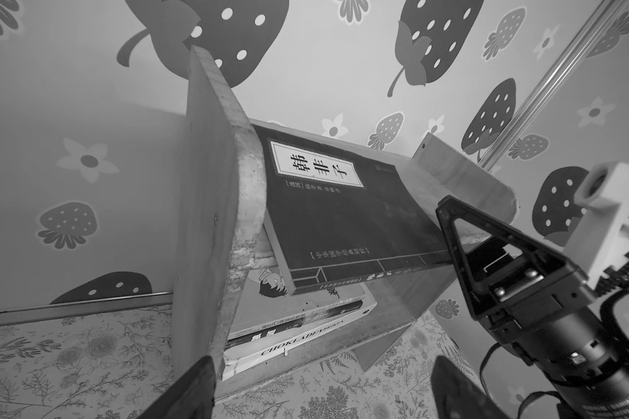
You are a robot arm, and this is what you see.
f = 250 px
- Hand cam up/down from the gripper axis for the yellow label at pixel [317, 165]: up
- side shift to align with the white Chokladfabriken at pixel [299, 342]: left by 1.3 inches
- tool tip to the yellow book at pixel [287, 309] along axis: 6.8 inches
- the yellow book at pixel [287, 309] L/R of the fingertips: left
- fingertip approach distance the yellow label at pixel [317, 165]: 6.0 inches
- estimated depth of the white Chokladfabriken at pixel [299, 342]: 13.6 inches
